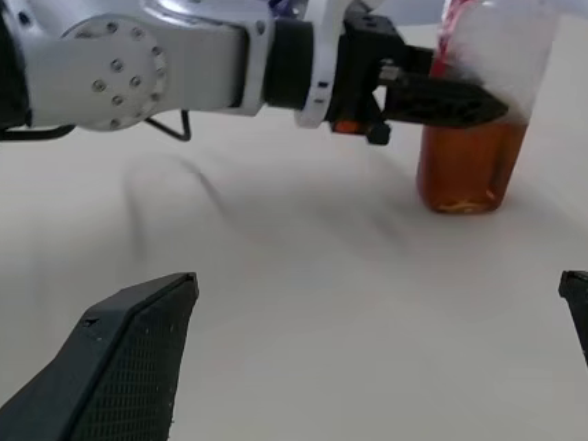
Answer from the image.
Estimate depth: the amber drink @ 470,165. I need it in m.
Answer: 0.337
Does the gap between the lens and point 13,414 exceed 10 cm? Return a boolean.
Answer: false
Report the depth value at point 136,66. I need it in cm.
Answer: 26.3
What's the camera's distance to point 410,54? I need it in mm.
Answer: 303
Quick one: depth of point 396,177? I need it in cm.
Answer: 39.3
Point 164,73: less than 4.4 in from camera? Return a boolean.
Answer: false
